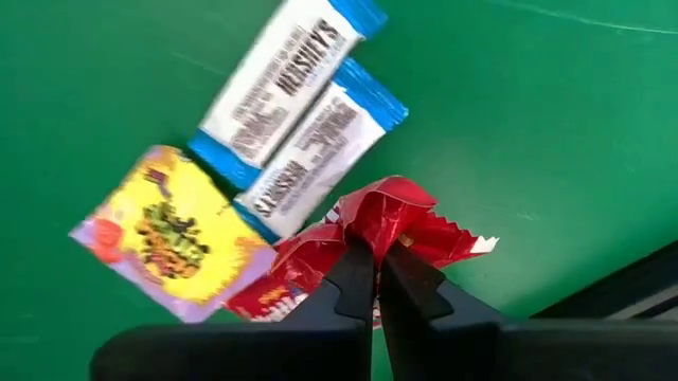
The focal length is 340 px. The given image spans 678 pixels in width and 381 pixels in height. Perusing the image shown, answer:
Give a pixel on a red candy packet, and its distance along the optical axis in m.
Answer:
[394,224], 0.097 m

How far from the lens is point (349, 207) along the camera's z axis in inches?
4.24

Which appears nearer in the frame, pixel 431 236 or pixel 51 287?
pixel 431 236

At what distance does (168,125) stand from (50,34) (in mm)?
57

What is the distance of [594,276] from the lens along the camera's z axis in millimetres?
177

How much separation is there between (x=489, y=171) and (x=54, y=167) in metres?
0.209

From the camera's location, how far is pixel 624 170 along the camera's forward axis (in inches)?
6.10

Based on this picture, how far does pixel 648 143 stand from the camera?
149 mm

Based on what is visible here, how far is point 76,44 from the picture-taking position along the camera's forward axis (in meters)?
0.143

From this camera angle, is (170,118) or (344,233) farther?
(170,118)

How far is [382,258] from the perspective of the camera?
0.283ft

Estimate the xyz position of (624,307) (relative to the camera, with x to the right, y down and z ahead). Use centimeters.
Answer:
(13.9, 5.8, 17.0)

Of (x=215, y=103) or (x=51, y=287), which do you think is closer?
(x=215, y=103)

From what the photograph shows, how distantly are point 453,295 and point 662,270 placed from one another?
6.69 inches

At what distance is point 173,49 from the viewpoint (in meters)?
0.142

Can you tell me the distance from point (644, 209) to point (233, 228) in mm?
194

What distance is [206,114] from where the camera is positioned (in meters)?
0.153

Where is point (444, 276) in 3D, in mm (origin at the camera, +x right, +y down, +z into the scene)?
(21, 19, 74)
